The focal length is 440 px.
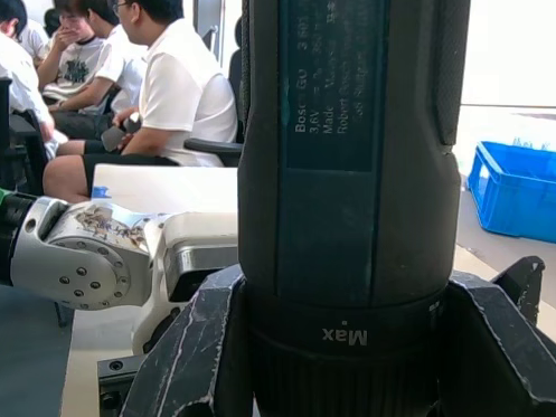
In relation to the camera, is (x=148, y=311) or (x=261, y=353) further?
(x=148, y=311)

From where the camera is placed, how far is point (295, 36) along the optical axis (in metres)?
0.06

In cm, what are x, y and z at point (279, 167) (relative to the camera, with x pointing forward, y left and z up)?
(6.7, 0.0, 0.6)

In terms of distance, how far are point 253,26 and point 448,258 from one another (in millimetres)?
48

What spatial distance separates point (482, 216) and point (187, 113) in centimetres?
103.8

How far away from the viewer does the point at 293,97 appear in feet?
0.21

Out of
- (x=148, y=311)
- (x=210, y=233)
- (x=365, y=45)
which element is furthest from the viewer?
(x=148, y=311)

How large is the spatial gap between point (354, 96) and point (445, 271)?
0.107ft

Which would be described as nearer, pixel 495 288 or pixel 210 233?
pixel 495 288

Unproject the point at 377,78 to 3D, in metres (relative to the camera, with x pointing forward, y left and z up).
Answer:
(0.062, -0.014, 0.019)

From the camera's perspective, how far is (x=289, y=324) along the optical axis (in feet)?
0.24

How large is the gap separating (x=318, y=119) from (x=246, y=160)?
0.045 feet

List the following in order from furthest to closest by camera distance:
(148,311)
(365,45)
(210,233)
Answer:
1. (148,311)
2. (210,233)
3. (365,45)

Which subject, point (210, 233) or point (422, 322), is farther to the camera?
point (210, 233)

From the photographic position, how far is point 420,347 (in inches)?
2.85

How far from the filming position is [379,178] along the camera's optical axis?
0.211 ft

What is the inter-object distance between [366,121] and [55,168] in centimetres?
142.8

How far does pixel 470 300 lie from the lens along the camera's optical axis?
7.0 centimetres

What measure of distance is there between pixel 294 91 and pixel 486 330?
4.6 cm

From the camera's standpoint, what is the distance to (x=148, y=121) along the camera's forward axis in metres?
1.40

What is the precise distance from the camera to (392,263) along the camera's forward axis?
67mm

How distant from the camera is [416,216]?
0.07 m

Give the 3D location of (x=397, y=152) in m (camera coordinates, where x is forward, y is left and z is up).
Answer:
(0.064, -0.018, 0.008)
